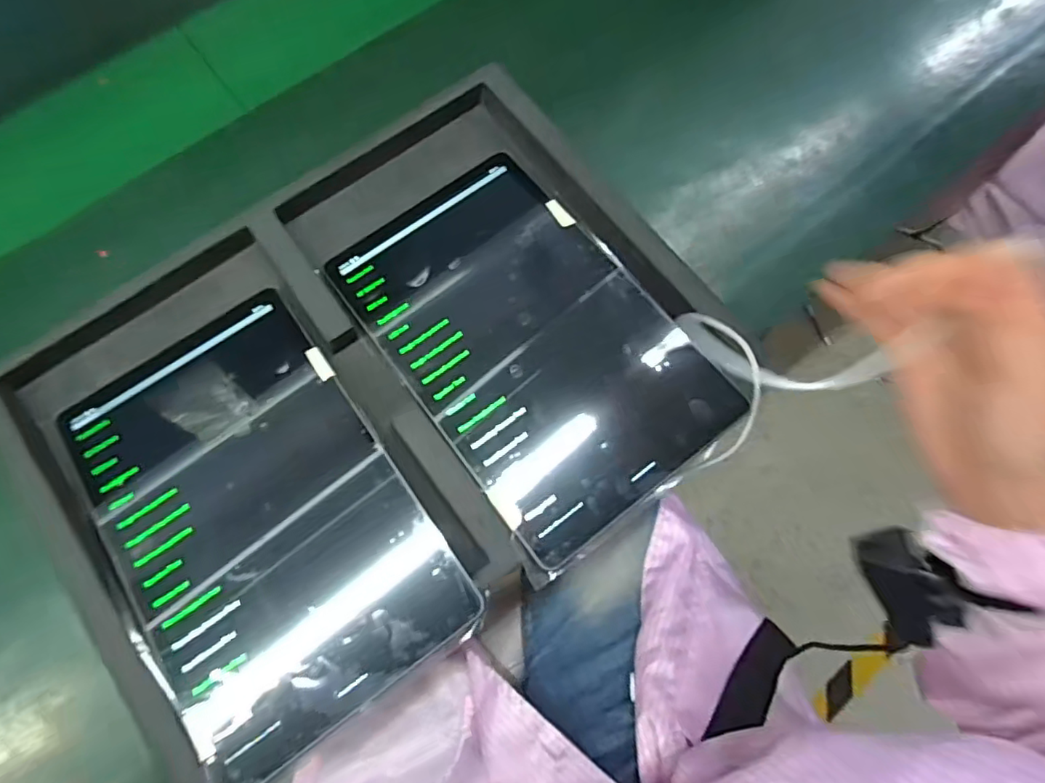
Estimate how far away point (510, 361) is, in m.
0.370
